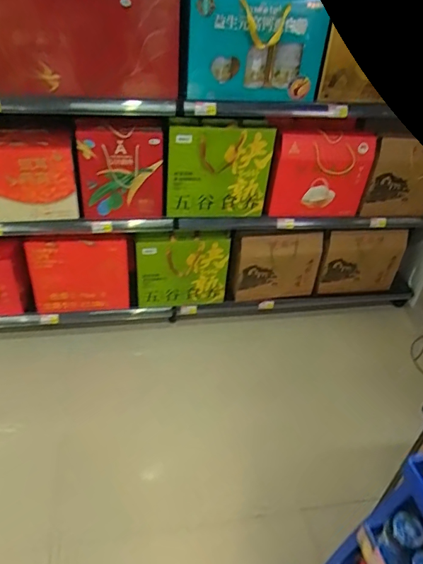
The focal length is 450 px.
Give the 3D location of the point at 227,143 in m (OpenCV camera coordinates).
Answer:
(0.058, -0.508, 1.664)

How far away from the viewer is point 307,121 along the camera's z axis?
1.713 m

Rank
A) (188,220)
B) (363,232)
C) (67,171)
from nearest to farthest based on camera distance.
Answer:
(67,171) < (188,220) < (363,232)

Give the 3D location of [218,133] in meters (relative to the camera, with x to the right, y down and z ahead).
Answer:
(0.024, -0.541, 1.645)

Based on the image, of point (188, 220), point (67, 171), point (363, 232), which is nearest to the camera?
point (67, 171)

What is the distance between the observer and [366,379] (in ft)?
6.682

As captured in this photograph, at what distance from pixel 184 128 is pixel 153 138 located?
0.117m

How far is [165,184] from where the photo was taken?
1.737 metres

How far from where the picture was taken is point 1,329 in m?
1.996

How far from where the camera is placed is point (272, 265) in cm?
202.8

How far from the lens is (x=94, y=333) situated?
2078mm

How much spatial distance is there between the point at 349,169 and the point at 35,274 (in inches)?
52.17

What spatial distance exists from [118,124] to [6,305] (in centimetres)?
90.6

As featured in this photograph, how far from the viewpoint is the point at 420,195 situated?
190.4cm

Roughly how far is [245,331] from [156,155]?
91.7 centimetres

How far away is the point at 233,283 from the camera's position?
2.059 metres

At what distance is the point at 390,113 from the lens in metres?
1.774

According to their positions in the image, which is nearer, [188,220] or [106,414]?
[188,220]

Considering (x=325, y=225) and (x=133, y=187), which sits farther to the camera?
(x=325, y=225)

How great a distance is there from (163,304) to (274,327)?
20.89 inches

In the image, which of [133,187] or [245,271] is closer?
[133,187]

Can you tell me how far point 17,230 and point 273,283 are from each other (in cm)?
111.1

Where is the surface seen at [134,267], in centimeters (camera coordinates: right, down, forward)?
(-32.5, -6.1, 192.0)
